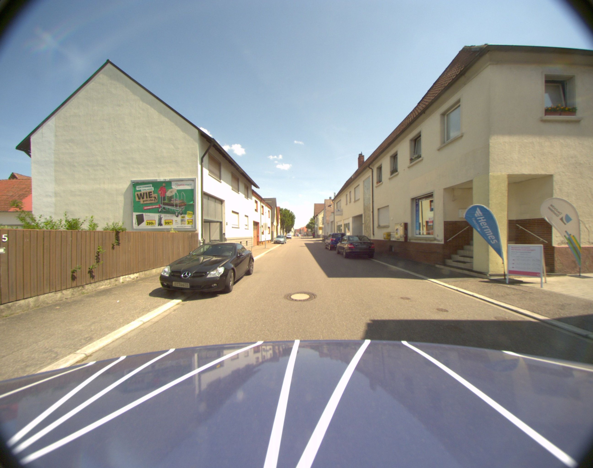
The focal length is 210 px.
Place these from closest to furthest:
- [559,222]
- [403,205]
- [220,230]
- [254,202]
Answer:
[559,222], [403,205], [220,230], [254,202]

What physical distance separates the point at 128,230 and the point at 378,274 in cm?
1319

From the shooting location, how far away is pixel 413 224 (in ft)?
35.7

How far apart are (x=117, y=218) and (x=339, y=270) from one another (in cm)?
1245

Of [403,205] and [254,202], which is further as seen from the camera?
[254,202]

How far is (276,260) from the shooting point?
42.8ft

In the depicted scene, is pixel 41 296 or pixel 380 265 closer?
pixel 41 296

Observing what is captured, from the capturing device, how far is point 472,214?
620 centimetres

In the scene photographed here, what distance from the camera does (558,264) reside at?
648 centimetres

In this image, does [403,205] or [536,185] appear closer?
[536,185]

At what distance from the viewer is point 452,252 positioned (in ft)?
27.8

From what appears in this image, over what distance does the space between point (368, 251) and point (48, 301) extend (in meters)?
12.1

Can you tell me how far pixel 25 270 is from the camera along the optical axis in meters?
4.13

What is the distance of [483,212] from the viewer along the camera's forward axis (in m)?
6.12

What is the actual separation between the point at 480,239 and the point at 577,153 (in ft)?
12.9

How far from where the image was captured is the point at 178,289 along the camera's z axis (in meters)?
4.81

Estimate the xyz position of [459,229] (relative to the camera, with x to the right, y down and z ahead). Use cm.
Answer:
(660, -28, 847)

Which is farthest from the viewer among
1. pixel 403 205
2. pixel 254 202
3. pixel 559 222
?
pixel 254 202

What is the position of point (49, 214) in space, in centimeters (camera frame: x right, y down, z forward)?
(-1422, -127, 1194)

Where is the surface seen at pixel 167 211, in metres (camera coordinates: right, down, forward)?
(-7.10, -1.38, 11.32)

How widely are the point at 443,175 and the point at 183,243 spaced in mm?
11752

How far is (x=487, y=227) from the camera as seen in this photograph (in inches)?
241

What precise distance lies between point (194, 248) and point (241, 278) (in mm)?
4884
